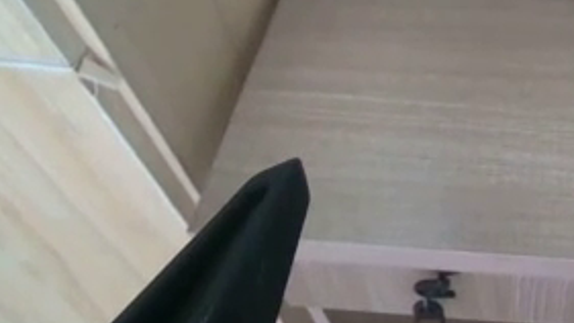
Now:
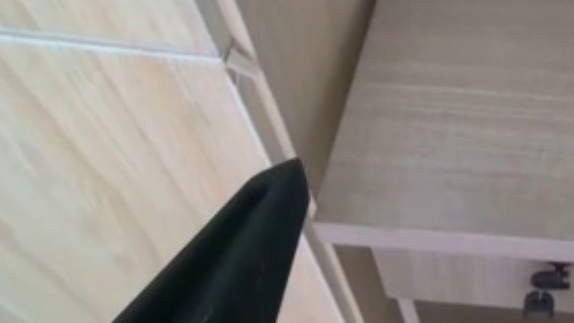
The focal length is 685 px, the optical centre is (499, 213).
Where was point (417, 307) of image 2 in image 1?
[328, 315]
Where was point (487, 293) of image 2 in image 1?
[383, 301]
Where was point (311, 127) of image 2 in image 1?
[197, 136]
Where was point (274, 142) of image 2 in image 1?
[153, 151]
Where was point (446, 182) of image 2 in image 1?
[325, 191]
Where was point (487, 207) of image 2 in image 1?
[363, 215]
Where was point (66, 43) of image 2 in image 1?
out of view
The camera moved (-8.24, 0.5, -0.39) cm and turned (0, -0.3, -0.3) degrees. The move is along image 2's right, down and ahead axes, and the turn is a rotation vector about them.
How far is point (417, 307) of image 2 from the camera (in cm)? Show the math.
Same point in image 1: (328, 315)
Lens distortion: small
With the camera's turn undone = (328, 315) rotated by (0, 0.3, 0.3) degrees = (331, 314)
Parallax in x = 331 - 417 = -86 px
Pixels from centre = 331 - 499 = -168 px
Depth = (focal length * move right - pixels from centre * move ahead) / parallax = (685 * (-8.24) - (-168) * (-0.39)) / (-86) = (-5644.4 - 65.52) / (-86) = -5709.92 / (-86) = 66.4 cm
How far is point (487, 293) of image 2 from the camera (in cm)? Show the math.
Same point in image 1: (383, 301)
Lens distortion: small
With the camera's turn undone = (383, 301) rotated by (0, 0.3, 0.3) degrees = (386, 300)
Parallax in x = 386 - 487 = -101 px
Pixels from centre = 386 - 499 = -113 px
Depth = (focal length * move right - pixels from centre * move ahead) / parallax = (685 * (-8.24) - (-113) * (-0.39)) / (-101) = (-5644.4 - 44.07) / (-101) = -5688.47 / (-101) = 56.3 cm
